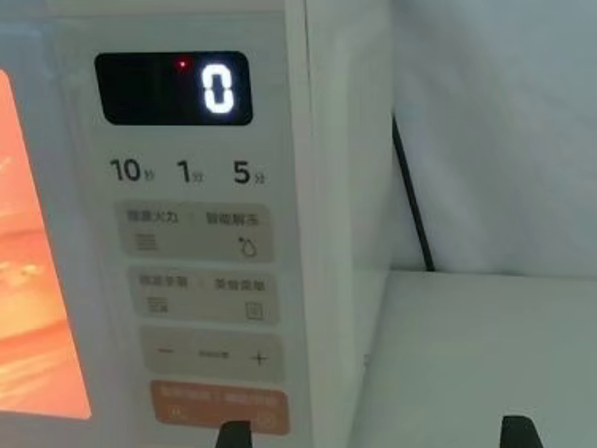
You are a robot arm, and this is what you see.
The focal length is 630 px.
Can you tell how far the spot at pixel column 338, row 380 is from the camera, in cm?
about 29.1 centimetres
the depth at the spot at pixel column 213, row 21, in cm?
about 19.6 centimetres
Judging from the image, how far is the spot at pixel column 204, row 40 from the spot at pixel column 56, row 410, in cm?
about 19.1 centimetres
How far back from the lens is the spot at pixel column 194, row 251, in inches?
about 9.1 inches
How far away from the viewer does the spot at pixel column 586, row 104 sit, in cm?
about 44.7 centimetres
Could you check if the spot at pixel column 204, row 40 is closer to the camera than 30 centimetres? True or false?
true
